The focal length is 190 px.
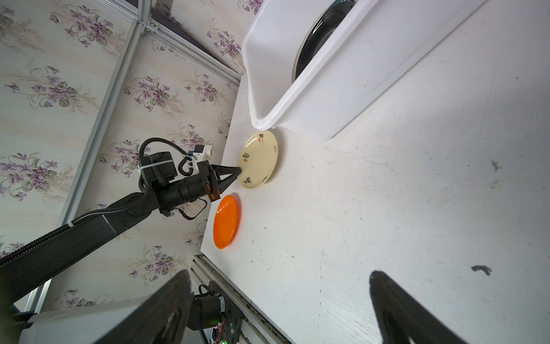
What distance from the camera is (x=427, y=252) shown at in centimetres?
21.5

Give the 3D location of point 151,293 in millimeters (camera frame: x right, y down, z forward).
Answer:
(-50, 45, 76)

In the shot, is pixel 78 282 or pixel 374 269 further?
pixel 78 282

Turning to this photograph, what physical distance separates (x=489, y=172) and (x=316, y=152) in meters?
0.24

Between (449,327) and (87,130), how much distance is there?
90.1 cm

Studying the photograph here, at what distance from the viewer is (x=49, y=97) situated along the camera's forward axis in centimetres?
55.2

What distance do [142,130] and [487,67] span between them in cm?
86.0

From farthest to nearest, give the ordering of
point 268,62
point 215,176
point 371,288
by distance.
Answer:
1. point 215,176
2. point 268,62
3. point 371,288

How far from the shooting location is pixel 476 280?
0.598 feet

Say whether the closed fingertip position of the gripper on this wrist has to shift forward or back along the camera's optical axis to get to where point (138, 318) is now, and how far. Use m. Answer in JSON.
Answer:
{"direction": "back", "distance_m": 0.025}

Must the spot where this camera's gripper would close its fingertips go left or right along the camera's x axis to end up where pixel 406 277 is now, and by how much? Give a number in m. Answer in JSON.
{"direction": "right", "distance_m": 0.150}

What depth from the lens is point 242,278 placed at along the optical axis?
0.47m

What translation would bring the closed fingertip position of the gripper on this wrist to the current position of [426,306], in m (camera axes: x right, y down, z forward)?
(0.159, 0.085, 0.110)

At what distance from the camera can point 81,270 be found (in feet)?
1.90

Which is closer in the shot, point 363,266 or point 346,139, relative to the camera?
point 363,266

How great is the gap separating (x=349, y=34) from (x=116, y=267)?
85.7 cm

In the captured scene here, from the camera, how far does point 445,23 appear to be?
9.19 inches

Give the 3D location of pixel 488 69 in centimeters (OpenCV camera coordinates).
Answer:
(23.4, -10.6, 21.4)

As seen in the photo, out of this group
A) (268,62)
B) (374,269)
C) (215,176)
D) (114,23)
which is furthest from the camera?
(114,23)

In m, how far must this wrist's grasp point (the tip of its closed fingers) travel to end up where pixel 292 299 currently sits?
0.30

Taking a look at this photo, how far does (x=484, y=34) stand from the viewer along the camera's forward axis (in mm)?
225

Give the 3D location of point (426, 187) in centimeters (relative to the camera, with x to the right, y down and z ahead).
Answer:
(17.7, 1.9, 23.1)

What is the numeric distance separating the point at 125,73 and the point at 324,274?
0.81m

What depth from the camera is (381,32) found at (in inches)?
8.50

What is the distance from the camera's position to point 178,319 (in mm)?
85

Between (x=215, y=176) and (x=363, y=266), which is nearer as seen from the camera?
(x=363, y=266)

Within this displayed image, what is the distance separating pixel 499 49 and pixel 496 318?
256 millimetres
